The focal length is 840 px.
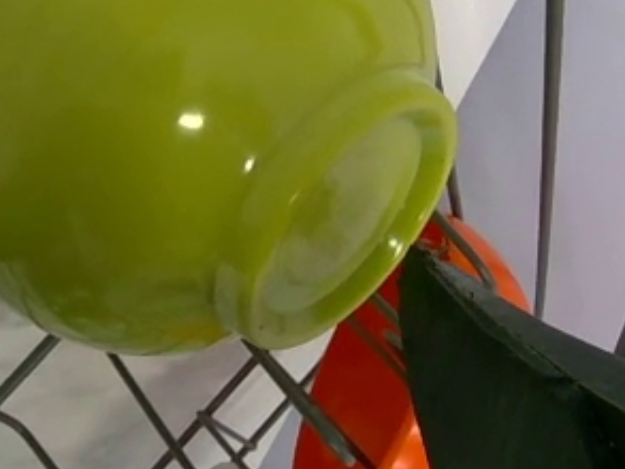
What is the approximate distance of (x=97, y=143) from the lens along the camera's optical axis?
11.2cm

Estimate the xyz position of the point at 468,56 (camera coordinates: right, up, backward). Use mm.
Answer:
(62, 72, -346)

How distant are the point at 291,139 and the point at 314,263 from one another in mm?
28

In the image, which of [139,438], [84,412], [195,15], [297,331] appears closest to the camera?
[195,15]

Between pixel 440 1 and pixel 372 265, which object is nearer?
pixel 372 265

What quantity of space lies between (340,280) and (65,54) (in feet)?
0.215

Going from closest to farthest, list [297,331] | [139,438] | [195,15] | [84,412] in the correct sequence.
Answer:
[195,15] → [297,331] → [84,412] → [139,438]

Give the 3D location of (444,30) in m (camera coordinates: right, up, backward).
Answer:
(0.048, 0.076, -0.315)

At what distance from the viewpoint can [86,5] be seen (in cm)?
11.1

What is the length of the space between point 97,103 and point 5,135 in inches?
0.60

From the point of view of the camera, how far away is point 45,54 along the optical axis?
4.38 inches

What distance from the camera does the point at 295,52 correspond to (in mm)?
119

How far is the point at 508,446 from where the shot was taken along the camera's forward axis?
0.106 meters

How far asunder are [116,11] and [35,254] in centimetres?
3.8

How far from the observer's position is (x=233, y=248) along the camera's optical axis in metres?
0.121

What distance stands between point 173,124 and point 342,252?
1.77 inches

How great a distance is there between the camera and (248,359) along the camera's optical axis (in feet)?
1.063

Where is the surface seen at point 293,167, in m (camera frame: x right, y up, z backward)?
(-0.003, 0.010, -0.118)

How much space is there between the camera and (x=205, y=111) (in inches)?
4.45

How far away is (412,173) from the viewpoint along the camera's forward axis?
5.77 inches

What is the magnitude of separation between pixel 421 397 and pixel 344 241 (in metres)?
0.028

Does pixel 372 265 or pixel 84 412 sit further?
pixel 84 412

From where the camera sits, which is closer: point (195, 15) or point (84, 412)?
point (195, 15)
